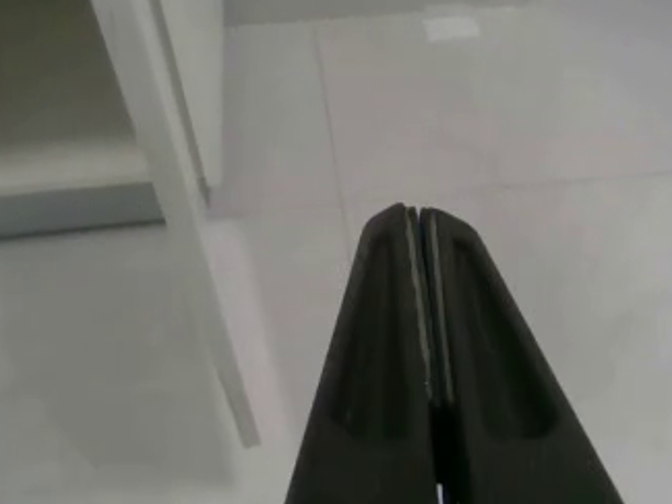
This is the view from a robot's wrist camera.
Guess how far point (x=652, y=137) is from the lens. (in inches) Depth: 43.0 inches.
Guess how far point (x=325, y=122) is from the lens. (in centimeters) About 113.8 centimeters.
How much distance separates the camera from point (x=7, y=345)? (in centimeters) Its depth is about 85.5 centimeters.
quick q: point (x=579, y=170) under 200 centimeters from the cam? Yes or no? yes
